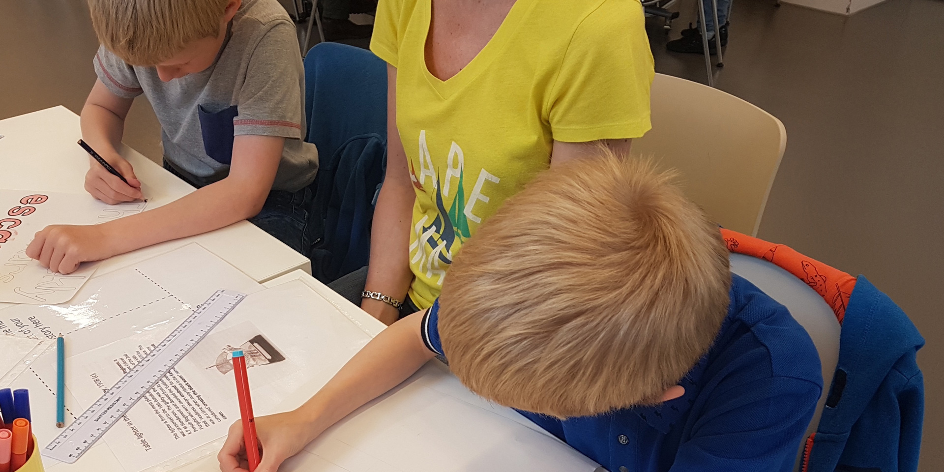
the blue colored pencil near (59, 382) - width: 0.8 centimeters
